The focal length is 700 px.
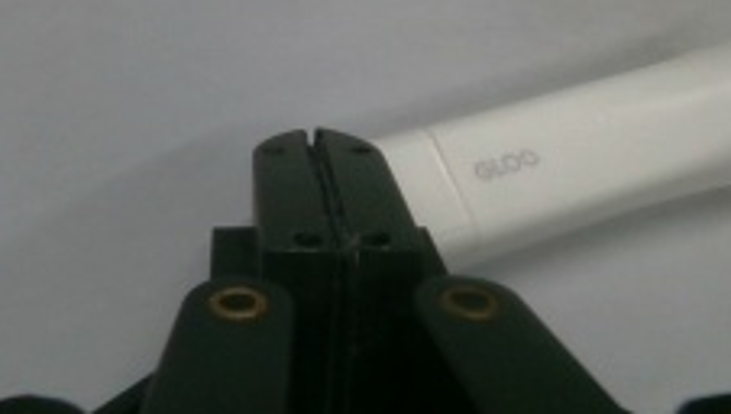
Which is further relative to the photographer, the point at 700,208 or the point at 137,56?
the point at 700,208

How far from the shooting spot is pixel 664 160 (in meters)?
0.109

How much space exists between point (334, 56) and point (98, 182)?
0.050 m

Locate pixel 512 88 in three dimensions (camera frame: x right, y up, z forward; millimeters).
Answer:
(27, 23, 140)

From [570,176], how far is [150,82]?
7.0 centimetres

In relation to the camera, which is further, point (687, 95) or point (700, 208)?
point (700, 208)

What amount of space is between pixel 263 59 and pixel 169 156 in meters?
0.027

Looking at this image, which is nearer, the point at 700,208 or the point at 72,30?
the point at 72,30

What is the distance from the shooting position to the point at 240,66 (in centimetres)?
12.5

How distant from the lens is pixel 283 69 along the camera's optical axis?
128mm

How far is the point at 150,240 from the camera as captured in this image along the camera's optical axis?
10.8 cm

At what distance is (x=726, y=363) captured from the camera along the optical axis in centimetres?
12.9

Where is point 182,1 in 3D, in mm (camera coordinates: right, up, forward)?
(-35, 39, 127)

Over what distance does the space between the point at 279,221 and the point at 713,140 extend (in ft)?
0.223

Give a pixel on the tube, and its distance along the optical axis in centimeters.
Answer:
(622, 150), 10.8 centimeters

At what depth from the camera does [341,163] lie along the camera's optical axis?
0.091 meters

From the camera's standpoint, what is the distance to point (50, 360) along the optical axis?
0.097 m

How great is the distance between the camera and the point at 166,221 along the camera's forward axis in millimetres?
110
